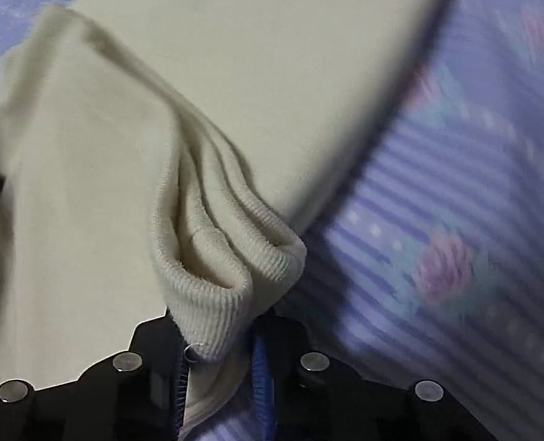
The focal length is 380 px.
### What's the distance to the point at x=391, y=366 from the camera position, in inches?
3.6

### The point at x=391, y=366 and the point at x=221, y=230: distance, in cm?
5.8

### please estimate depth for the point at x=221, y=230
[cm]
9.7

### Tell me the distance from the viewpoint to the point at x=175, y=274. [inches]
3.5

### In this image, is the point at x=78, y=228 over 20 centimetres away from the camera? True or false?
false

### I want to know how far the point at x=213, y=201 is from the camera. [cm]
10.1

